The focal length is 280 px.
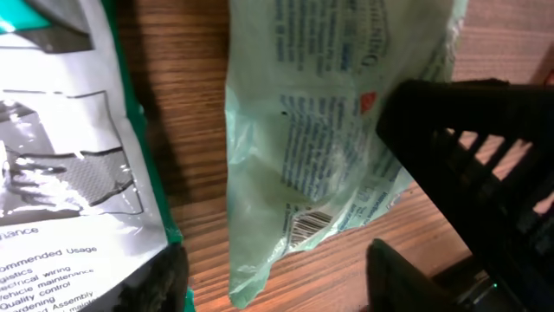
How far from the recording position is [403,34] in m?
0.066

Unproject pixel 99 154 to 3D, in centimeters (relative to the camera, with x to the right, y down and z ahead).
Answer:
(-4.5, -0.1, 7.1)

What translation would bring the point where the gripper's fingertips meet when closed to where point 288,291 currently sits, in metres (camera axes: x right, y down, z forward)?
(0.008, 0.056, 0.091)

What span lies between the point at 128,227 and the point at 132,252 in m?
0.014

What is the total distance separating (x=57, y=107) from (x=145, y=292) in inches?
1.81

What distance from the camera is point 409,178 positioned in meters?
0.095

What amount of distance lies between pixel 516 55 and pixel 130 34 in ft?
0.668

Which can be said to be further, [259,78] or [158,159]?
[158,159]

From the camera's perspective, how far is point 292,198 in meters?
0.084

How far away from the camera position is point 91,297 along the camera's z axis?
101mm

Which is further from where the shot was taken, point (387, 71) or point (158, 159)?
point (158, 159)

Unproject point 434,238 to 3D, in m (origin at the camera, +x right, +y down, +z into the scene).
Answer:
(0.148, 0.077, 0.263)

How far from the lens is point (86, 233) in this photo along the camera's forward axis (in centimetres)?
8.4

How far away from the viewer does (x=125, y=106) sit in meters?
0.069

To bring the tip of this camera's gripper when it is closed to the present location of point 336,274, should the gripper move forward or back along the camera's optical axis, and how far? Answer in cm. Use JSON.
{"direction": "forward", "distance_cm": 11.1}

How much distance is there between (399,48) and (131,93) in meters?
0.067

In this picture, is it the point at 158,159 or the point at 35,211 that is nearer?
the point at 35,211

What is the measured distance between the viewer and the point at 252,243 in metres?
0.091

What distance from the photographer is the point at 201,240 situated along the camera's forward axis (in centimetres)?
12.6

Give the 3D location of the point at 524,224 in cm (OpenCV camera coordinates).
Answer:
(5.9, 1.6, 6.7)

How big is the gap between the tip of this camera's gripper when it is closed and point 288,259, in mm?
77

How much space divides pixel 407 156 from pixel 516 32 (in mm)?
140

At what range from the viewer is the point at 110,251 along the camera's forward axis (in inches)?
3.61

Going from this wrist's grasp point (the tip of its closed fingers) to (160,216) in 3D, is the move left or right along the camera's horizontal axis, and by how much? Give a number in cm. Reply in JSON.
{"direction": "left", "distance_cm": 3.7}

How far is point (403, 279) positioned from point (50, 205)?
93mm
